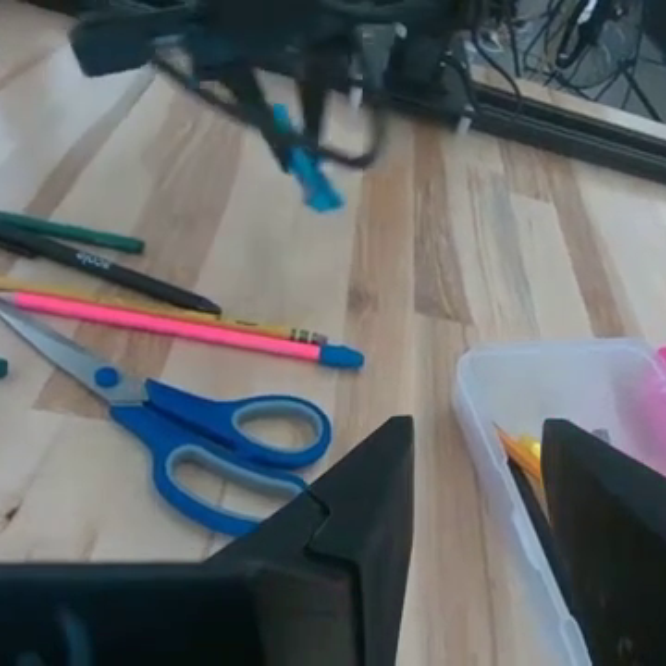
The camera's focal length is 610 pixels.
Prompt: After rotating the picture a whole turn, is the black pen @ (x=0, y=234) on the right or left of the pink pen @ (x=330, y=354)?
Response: left

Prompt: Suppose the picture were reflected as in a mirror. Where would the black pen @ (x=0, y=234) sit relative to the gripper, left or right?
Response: right

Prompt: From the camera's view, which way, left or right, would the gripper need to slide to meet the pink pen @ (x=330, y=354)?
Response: left

